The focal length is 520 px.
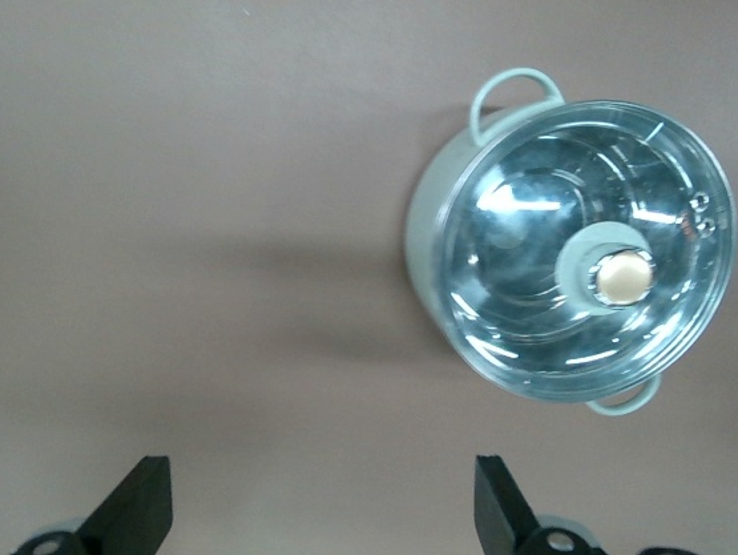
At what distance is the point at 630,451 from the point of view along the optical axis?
1.999 ft

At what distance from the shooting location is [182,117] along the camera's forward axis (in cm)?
47.9

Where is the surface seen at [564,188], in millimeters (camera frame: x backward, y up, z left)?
(-464, 80, -175)

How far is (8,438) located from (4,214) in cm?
24.2

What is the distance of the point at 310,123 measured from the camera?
490 mm

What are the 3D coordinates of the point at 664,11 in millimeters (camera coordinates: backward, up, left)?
(-494, 255, -283)

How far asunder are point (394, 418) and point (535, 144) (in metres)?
0.323

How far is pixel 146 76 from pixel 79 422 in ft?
1.198

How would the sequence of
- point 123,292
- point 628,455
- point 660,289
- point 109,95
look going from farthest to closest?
1. point 628,455
2. point 123,292
3. point 109,95
4. point 660,289

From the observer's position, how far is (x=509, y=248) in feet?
1.555

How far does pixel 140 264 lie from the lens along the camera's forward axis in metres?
0.508

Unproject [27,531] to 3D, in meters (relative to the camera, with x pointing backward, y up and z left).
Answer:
(-0.568, -0.285, 0.384)

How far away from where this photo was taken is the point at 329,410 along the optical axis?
56.3cm

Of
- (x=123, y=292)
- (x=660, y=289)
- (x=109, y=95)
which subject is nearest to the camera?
(x=660, y=289)

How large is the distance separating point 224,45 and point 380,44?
0.476 ft

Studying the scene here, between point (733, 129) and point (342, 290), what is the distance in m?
0.432

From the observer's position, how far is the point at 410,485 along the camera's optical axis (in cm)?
59.4

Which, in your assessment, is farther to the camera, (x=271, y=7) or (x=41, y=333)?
(x=41, y=333)

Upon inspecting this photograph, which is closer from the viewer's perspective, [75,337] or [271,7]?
[271,7]

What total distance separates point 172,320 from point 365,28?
0.343 meters

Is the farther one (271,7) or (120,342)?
(120,342)

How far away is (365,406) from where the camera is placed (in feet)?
1.857

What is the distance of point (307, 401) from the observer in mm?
559
